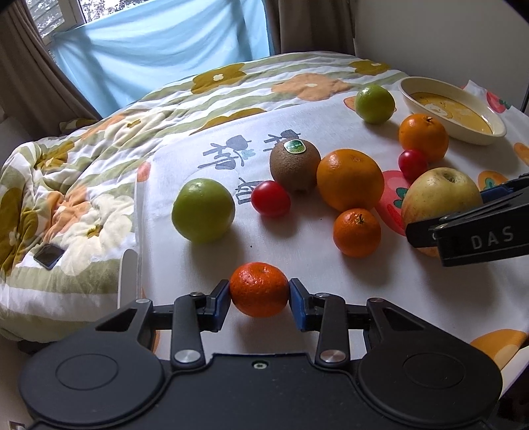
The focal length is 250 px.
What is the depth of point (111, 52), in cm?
98.5
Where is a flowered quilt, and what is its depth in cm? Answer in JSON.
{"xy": [66, 185], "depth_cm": 70.7}
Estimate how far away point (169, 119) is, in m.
0.839
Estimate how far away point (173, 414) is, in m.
0.040
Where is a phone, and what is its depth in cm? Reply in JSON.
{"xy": [48, 255], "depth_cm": 51.4}
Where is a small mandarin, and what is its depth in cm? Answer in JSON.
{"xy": [260, 289], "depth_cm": 13.3}
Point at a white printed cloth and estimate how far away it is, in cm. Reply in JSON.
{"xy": [297, 251], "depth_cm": 19.5}
